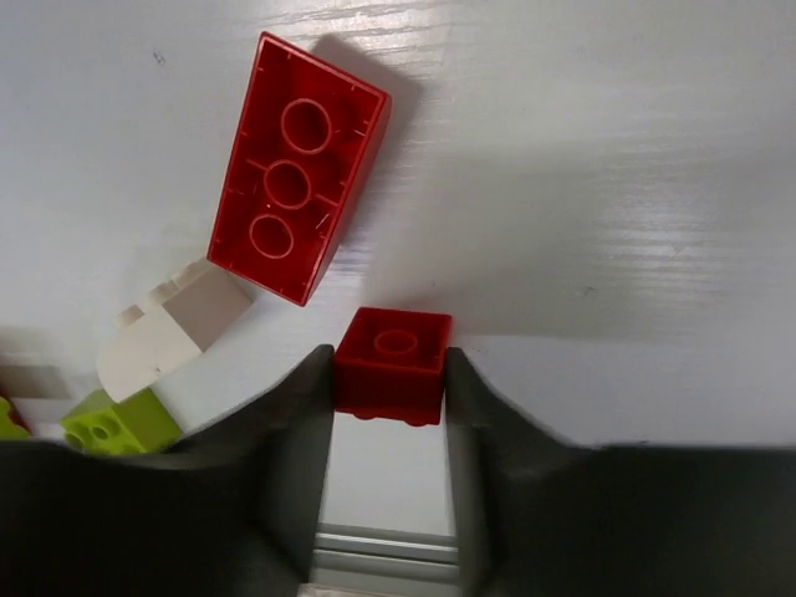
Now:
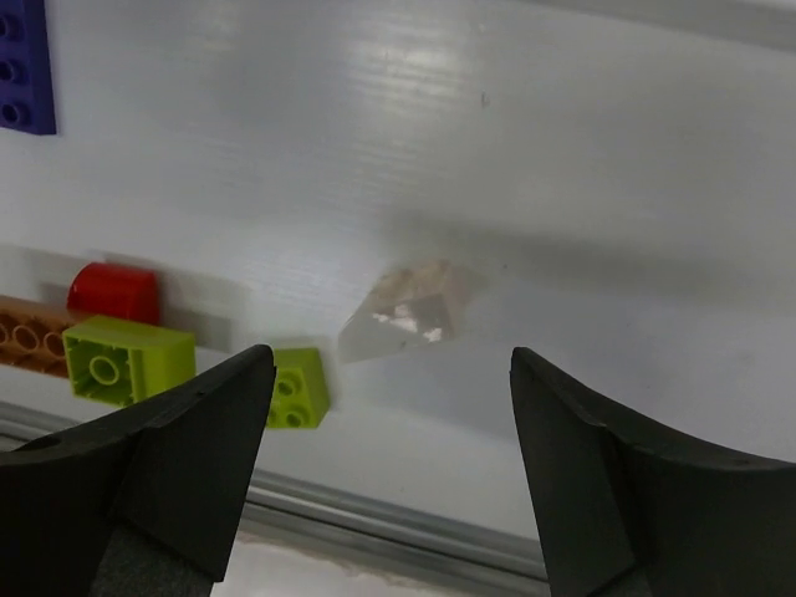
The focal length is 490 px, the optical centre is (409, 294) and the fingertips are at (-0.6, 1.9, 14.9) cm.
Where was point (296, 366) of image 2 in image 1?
[104, 407]
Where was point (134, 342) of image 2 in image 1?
out of view
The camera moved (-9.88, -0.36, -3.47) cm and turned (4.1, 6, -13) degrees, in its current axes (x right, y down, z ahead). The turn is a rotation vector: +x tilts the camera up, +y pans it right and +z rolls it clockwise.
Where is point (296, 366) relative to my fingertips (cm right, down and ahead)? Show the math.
Same point in image 1: (104, 407)
Lens distortion: small
Corrected for the turn = (104, 407) rotated by (-4.1, -6, 13) degrees = (-2, 370)
Shift in x = -2 - 296 = -298 px
Pixels from centre = -2 - 409 = -411 px
Depth = (focal length · move right - pixels from centre · move ahead) / shift = (490 · (-9.88) - (-411) · (-3.47)) / (-298) = (-4841.2 - 1426.17) / (-298) = -6267.37 / (-298) = 21.0 cm
Right of the camera = (x - centre x) · depth / focal length = (296 - 409) · 21.0 / 490 = -4.8 cm
Down from the camera = (y - centre y) · depth / focal length = (366 - 294) · 21.0 / 490 = 3.1 cm
Offset = (right, down, depth) - fingertips = (-4.8, 3.1, 21.0) - (-0.6, 1.9, 14.9) = (-4.2, 1.2, 6.1) cm
Between the fingers? no
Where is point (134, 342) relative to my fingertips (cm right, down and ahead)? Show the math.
Same point in image 1: out of view, so can't triangulate
Depth ≈ 19.5 cm
Right of the camera = (x - centre x) · depth / focal length = (134 - 409) · 19.5 / 490 = -10.9 cm
Down from the camera = (y - centre y) · depth / focal length = (342 - 294) · 19.5 / 490 = 1.9 cm
Offset = (right, down, depth) - fingertips = (-10.9, 1.9, 19.5) - (-0.6, 1.9, 14.9) = (-10.3, 0.0, 4.6) cm
Between the fingers? no
